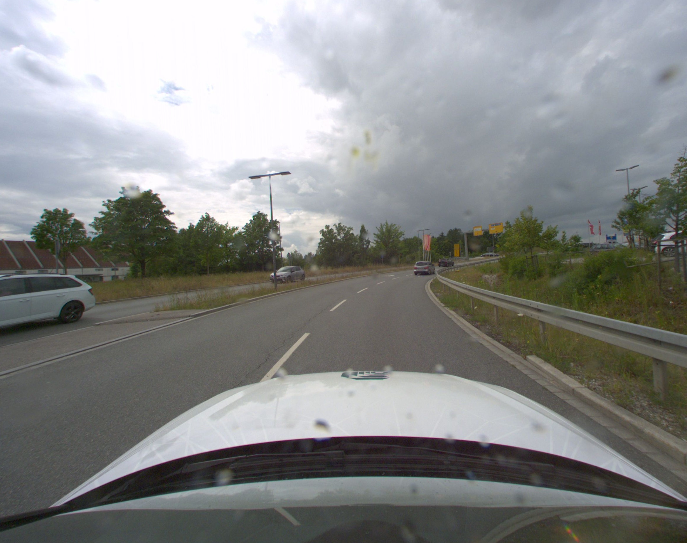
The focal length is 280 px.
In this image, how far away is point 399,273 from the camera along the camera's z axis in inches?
1389

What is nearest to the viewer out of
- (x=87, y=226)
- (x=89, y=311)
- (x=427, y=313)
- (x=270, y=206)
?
(x=427, y=313)

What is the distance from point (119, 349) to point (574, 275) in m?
18.1

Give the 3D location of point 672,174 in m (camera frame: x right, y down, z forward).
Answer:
(11.20, -3.24, 8.86)

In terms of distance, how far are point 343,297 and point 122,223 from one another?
33.4 m

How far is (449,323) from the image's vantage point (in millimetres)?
7128

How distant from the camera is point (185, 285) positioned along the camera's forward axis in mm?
21385

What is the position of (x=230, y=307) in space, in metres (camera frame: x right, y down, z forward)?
(-4.02, 1.25, 10.54)

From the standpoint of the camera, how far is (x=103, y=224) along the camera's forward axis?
33.5 meters

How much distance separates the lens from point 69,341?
6393mm

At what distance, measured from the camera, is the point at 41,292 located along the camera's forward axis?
8.40 metres

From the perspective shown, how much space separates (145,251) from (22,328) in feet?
96.0

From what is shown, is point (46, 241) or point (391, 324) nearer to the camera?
point (391, 324)

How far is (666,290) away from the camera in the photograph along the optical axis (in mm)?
9380

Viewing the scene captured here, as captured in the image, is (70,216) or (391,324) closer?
(391,324)

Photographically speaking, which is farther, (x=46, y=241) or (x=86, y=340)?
(x=46, y=241)

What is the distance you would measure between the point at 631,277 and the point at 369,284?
46.1 ft

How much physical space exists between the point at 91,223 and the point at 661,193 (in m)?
46.5

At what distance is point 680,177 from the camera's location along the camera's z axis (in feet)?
29.0

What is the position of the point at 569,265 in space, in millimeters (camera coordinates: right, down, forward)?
(14485, -366, 17286)

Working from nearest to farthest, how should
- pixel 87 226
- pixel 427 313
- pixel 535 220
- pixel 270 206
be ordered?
pixel 427 313 → pixel 270 206 → pixel 535 220 → pixel 87 226

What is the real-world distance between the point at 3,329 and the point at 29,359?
388 centimetres

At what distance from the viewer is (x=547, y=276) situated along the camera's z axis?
18.1 m
